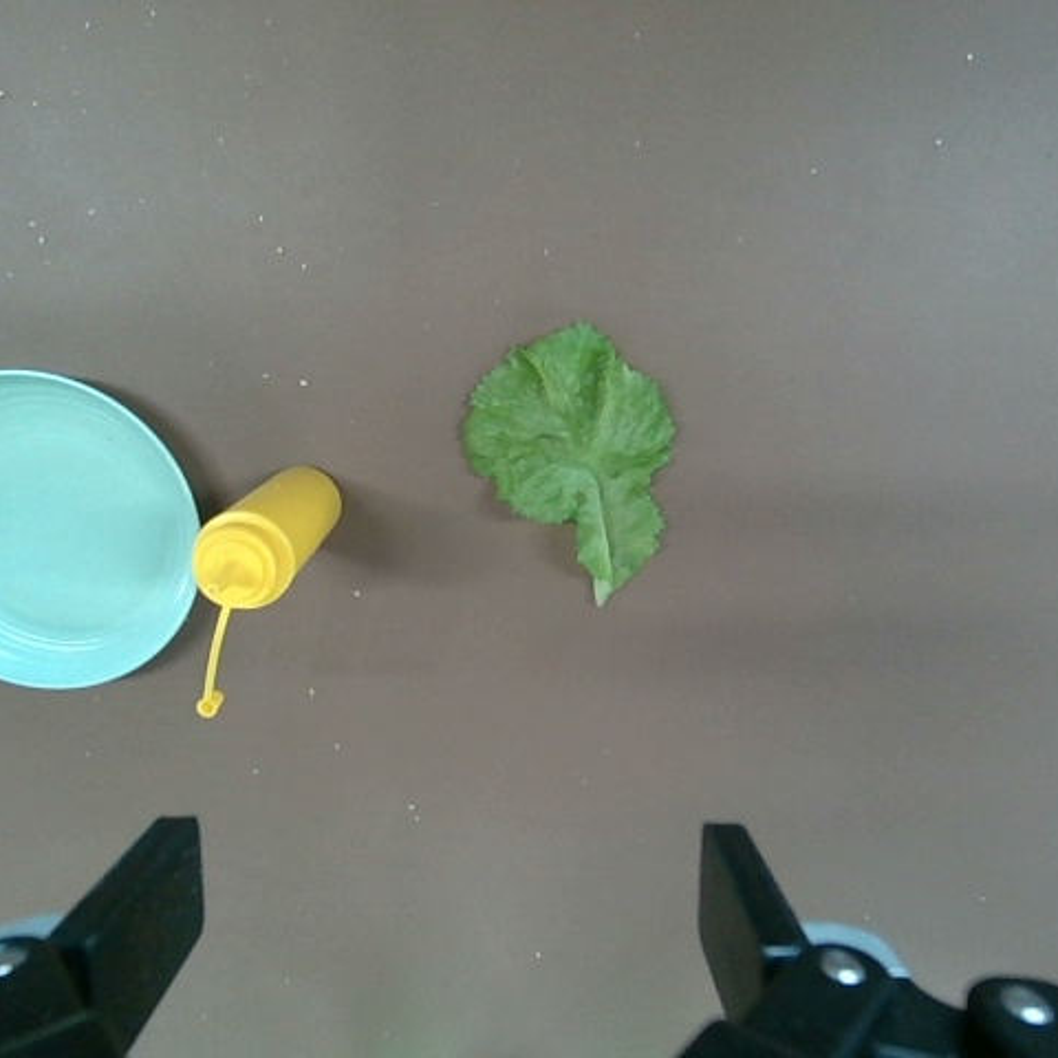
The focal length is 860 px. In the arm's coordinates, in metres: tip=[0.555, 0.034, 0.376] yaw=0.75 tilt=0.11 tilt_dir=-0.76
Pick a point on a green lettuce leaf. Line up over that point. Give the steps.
Green lettuce leaf: at (569, 428)
Going straight down, the gripper lands at: (487, 494)
Offset right in the image ≈ 0.051 m
Offset up in the image ≈ 0.041 m
Image right, in the arm's axes = (cos(yaw), sin(yaw)) = (cos(0.75), sin(0.75)) = (0.732, 0.682)
Image up, in the arm's axes = (-sin(yaw), cos(yaw)) = (-0.682, 0.732)
Move = offset right × image right + offset up × image up = 0.051 × (0.732, 0.682) + 0.041 × (-0.682, 0.732) = (0.009, 0.065) m
Target = tip + move = (0.555, 0.034) + (0.009, 0.065) = (0.564, 0.099) m
Distance to move = √(0.009² + 0.065²) = 0.066 m
Lined up already (within 0.02 m)? 0.066 ≥ 0.02, so no
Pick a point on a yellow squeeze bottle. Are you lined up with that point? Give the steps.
Yellow squeeze bottle: at (252, 549)
Going straight down, the gripper lands at: (487, 494)
Offset right in the image ≈ -0.103 m
Offset up in the image ≈ 0.004 m
Image right, in the arm's axes = (cos(yaw), sin(yaw)) = (cos(0.75), sin(0.75)) = (0.732, 0.682)
Image up, in the arm's axes = (-sin(yaw), cos(yaw)) = (-0.682, 0.732)
Move = offset right × image right + offset up × image up = -0.103 × (0.732, 0.682) + 0.004 × (-0.682, 0.732) = (-0.078, -0.067) m
Target = tip + move = (0.555, 0.034) + (-0.078, -0.067) = (0.477, -0.033) m
Distance to move = √((-0.078)² + (-0.067)²) = 0.103 m
Lined up (within 0.02 m)? 0.103 ≥ 0.02, so no
